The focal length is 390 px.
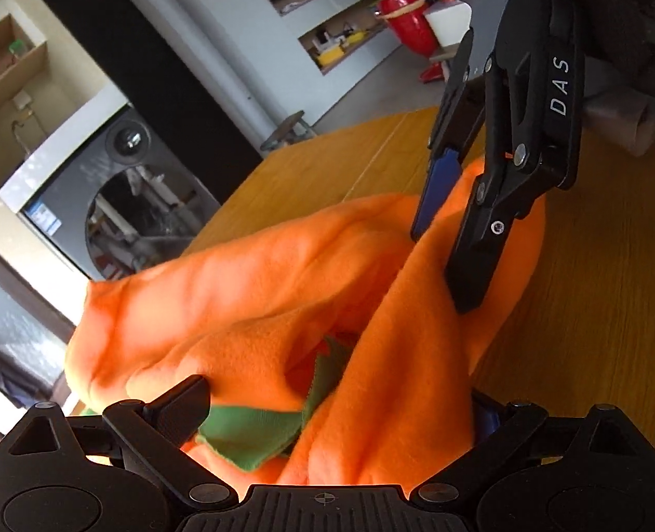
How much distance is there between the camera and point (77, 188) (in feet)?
4.04

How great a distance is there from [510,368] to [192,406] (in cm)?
13.1

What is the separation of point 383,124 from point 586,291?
33.8cm

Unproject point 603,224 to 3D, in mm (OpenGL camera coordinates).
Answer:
(149, 25, -171)

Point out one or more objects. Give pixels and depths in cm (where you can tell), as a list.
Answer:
- wooden table (582, 308): 15.0 cm
- washing machine (130, 193): 137.9 cm
- orange fleece garment (270, 282)

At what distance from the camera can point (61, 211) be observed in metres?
1.20

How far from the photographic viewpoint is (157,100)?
1.42 m

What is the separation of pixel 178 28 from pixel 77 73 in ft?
1.92

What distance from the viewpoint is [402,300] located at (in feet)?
0.42

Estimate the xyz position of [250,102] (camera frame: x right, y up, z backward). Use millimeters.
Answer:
(-433, 932, -2042)

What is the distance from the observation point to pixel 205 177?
1601mm

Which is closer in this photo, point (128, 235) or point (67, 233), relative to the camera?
point (67, 233)

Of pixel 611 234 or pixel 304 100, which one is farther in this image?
pixel 304 100

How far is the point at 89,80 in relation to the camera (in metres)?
1.41

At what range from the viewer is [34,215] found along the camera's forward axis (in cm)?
113.2

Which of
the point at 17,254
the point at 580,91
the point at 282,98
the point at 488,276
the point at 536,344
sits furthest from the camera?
the point at 282,98

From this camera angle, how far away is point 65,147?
3.951 feet

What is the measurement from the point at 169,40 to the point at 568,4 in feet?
6.85
